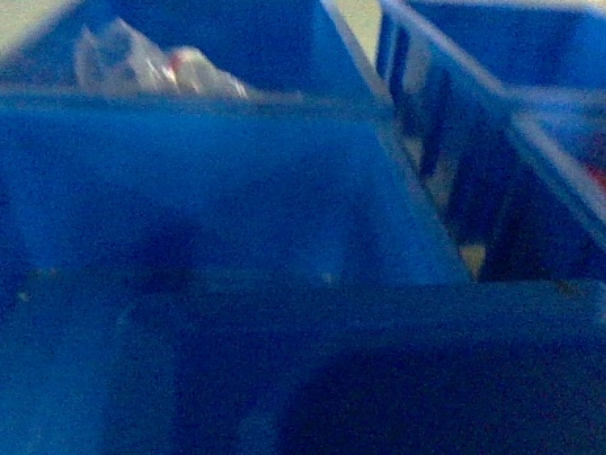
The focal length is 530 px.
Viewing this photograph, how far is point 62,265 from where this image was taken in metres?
0.471

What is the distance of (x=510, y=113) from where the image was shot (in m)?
0.460

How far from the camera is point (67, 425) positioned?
348 millimetres

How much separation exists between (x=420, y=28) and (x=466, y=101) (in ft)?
0.580

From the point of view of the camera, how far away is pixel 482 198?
514 millimetres

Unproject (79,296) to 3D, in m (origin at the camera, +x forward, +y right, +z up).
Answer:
(0.445, -0.193, -0.060)

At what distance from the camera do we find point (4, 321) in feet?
1.358

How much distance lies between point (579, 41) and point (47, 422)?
938 mm

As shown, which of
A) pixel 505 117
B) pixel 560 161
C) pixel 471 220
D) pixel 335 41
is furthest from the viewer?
pixel 335 41

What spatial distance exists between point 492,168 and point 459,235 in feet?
0.314

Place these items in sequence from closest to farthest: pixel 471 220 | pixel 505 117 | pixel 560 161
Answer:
1. pixel 560 161
2. pixel 505 117
3. pixel 471 220

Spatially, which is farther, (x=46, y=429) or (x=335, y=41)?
(x=335, y=41)

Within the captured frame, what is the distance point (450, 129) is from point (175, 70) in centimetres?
35.4

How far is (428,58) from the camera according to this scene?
2.162 feet

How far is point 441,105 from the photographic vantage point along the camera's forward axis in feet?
2.013

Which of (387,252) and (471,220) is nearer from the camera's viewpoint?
(387,252)

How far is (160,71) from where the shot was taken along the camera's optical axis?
2.035 ft

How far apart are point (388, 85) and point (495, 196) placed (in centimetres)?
36.9

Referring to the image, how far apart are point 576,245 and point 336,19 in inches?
18.17

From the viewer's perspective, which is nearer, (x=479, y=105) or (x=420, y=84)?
(x=479, y=105)

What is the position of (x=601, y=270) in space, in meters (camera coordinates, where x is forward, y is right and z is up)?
(0.333, 0.183, -0.027)

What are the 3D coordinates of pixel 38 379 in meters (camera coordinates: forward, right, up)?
(0.374, -0.195, -0.112)

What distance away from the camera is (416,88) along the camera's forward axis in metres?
0.707
